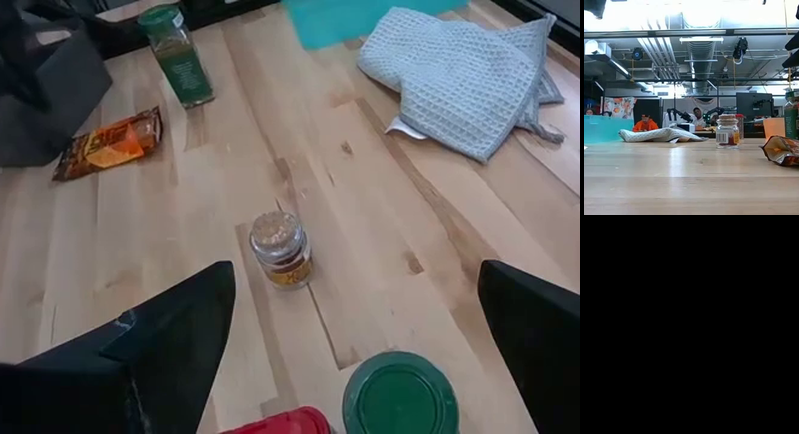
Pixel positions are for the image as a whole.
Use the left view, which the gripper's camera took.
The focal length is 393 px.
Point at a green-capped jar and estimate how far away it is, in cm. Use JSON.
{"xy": [400, 391], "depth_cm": 15.3}
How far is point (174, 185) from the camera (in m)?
0.404
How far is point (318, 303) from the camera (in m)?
0.300
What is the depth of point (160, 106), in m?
0.499
